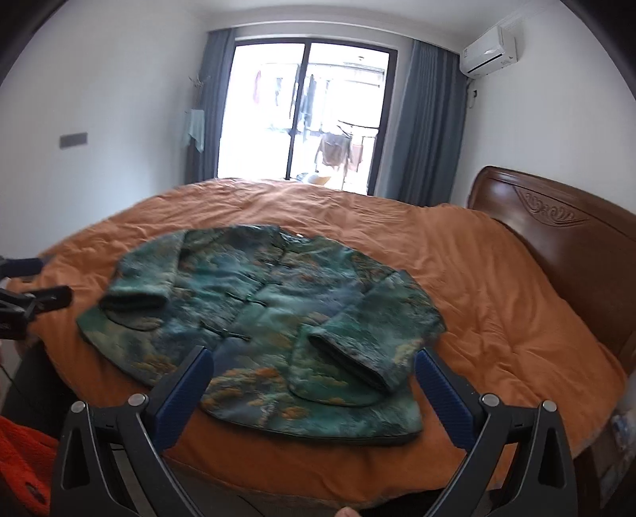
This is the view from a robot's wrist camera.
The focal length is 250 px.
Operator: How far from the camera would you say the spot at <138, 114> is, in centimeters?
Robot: 155.1 cm
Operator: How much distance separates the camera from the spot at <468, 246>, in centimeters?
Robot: 99.6 cm
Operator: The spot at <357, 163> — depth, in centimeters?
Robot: 314.9 cm
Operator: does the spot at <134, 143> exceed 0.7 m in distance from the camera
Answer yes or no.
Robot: Yes
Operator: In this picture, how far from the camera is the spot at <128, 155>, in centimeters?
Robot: 167.1 cm
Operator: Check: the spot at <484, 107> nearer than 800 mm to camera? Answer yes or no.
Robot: No
